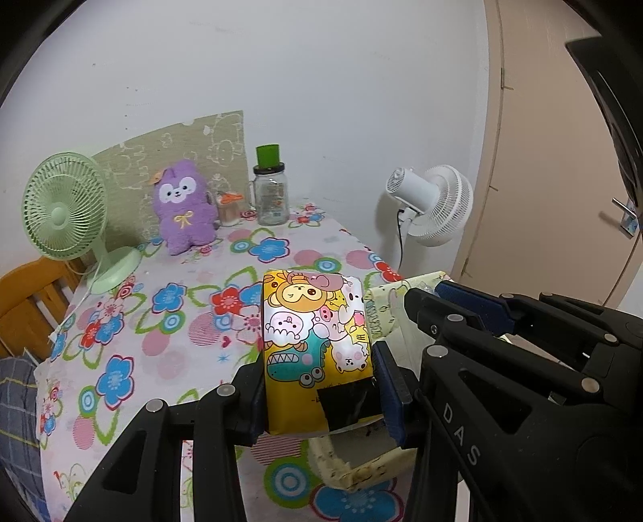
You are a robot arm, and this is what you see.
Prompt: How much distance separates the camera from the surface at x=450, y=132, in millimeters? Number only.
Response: 808

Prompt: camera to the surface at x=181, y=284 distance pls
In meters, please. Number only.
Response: 0.413

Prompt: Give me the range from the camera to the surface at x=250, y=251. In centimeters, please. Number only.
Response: 49.4

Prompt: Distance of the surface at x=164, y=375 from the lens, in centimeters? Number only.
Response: 26.7

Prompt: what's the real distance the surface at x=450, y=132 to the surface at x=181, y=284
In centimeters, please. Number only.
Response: 109.6

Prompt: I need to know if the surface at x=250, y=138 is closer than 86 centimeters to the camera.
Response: Yes

